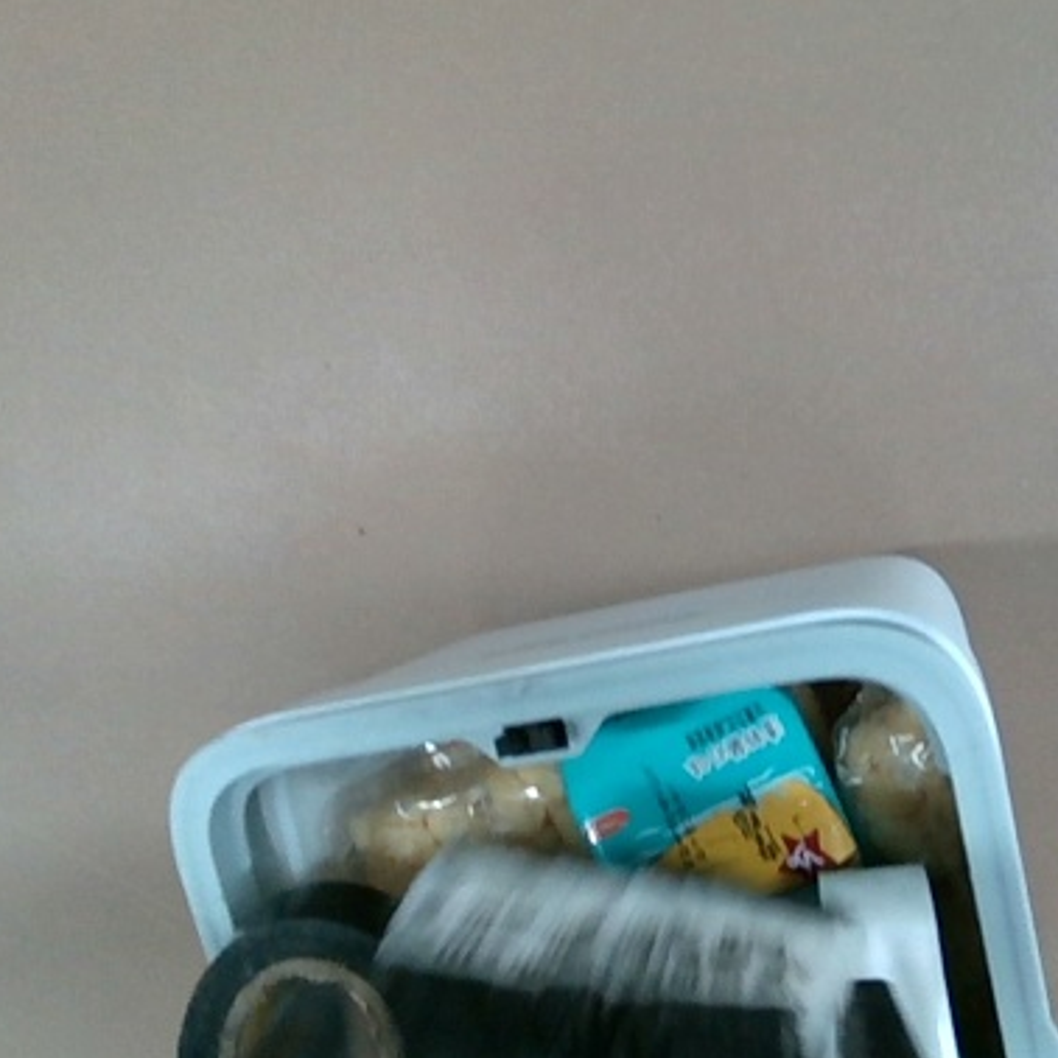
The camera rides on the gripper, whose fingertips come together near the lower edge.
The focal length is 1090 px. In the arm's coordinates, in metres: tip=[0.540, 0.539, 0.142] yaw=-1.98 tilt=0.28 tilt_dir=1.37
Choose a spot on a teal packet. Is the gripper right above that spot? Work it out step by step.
Teal packet: at (701, 793)
Spot straight below the gripper: (624, 971)
Gap right in the image ≈ 0.007 m
Gap up in the image ≈ 0.022 m
Image right, in the arm's axes = (cos(yaw), sin(yaw)) = (cos(-1.98), sin(-1.98)) = (-0.398, -0.917)
Image up, in the arm's axes = (-sin(yaw), cos(yaw)) = (0.917, -0.398)
Move = gap right · image right + gap up · image up = 0.007 · (-0.398, -0.917) + 0.022 · (0.917, -0.398) = (0.017, -0.015) m
Goal = tip + move = (0.540, 0.539) + (0.017, -0.015) = (0.557, 0.524) m
Length of the move = √(0.017² + (-0.015)²) = 0.023 m
Lined up (within 0.02 m)? 0.023 ≥ 0.02, so no
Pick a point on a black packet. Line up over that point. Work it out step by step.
Black packet: at (633, 1045)
Spot straight below the gripper: (624, 971)
Gap right in the image ≈ 0.003 m
Gap up in the image ≈ -0.010 m
Image right, in the arm's axes = (cos(yaw), sin(yaw)) = (cos(-1.98), sin(-1.98)) = (-0.398, -0.917)
Image up, in the arm's axes = (-sin(yaw), cos(yaw)) = (0.917, -0.398)
Move = gap right · image right + gap up · image up = 0.003 · (-0.398, -0.917) + (-0.010) · (0.917, -0.398) = (-0.010, 0.001) m
Goal = tip + move = (0.540, 0.539) + (-0.010, 0.001) = (0.530, 0.540) m
Length of the move = √((-0.010)² + 0.001²) = 0.010 m
Lined up already (within 0.02 m)? 0.010 < 0.02, so yes
